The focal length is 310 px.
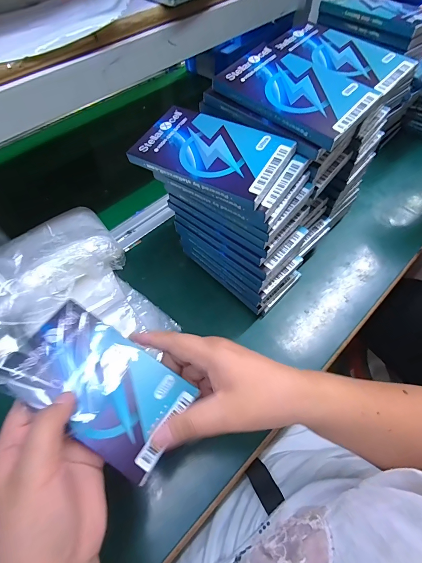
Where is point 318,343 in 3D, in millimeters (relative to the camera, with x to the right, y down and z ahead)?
(129, 74, 371)

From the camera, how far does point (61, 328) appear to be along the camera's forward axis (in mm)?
247

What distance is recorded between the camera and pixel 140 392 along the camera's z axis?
241 millimetres

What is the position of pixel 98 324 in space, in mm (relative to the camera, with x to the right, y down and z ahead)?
(-94, 36, 259)

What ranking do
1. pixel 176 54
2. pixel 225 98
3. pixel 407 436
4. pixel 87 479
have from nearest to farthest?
pixel 87 479
pixel 407 436
pixel 225 98
pixel 176 54

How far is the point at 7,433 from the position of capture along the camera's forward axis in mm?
211

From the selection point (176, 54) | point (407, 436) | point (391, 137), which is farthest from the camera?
point (391, 137)

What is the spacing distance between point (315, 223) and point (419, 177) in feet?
1.089

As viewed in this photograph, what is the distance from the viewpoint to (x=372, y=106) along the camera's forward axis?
272 millimetres

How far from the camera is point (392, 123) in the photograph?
577 mm

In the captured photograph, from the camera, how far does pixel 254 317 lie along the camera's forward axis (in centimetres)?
38.4

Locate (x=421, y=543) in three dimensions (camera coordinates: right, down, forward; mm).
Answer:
(116, 144, 171)

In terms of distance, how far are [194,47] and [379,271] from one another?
1.214 feet

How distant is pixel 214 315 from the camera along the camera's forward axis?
1.266 ft

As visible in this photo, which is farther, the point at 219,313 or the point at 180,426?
the point at 219,313

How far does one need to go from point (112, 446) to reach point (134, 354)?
6.6cm

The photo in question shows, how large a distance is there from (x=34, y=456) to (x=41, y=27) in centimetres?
34.9

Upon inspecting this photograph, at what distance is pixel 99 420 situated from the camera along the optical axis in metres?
0.228

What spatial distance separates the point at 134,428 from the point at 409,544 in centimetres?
18.1

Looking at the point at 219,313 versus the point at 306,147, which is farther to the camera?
the point at 219,313

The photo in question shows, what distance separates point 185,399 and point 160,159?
208 mm

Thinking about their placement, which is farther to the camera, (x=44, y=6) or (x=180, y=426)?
(x=44, y=6)

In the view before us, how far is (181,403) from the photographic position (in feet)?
0.802
